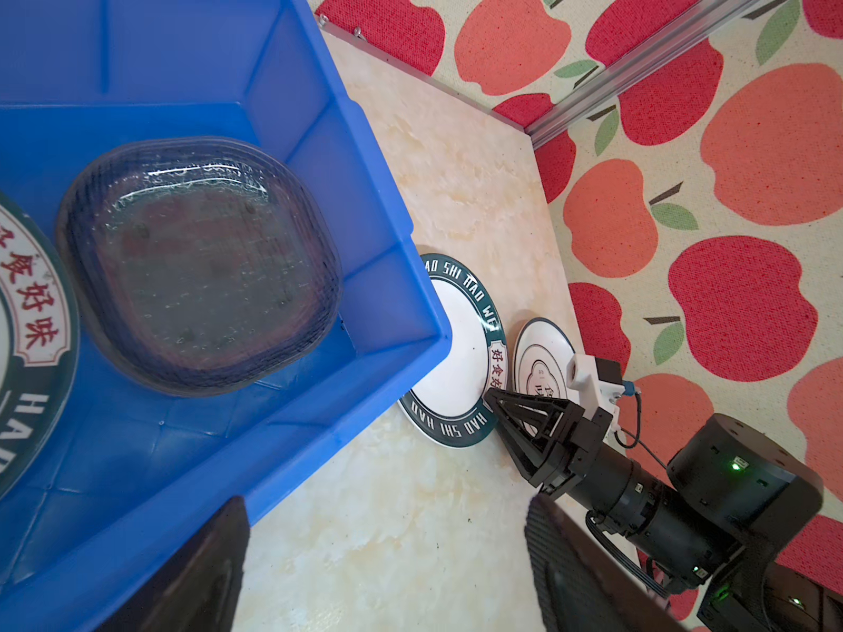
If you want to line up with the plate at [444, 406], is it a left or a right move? right
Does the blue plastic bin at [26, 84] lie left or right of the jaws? left
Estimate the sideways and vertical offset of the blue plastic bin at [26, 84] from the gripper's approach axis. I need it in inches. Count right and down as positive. (-7.5, -4.1)
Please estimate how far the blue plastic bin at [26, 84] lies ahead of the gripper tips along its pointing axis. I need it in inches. 6.2
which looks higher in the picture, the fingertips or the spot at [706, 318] the spot at [706, 318]
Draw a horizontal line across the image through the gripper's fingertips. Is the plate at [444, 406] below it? no
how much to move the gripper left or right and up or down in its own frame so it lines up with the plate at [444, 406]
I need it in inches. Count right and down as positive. (2.2, 5.8)
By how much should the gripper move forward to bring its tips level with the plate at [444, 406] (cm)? 20.8
